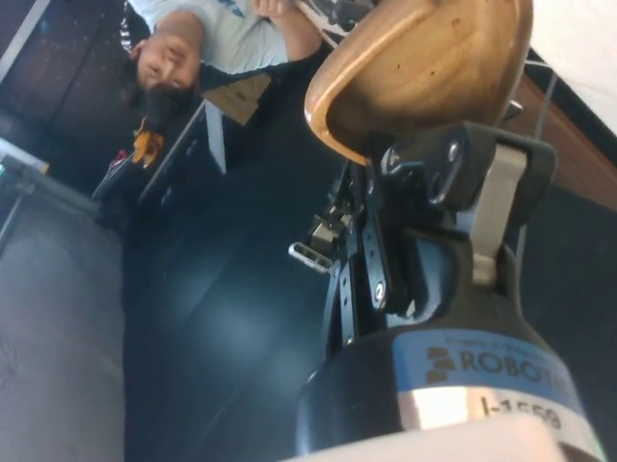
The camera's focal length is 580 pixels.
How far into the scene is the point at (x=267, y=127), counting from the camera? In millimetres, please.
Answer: 3265
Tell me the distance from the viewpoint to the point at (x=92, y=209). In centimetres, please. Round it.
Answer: 454
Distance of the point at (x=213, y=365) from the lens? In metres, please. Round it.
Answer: 2.33
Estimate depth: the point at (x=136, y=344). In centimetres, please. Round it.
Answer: 311
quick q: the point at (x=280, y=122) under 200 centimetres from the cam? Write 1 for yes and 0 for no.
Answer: 0
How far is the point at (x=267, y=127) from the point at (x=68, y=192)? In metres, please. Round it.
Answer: 1.96
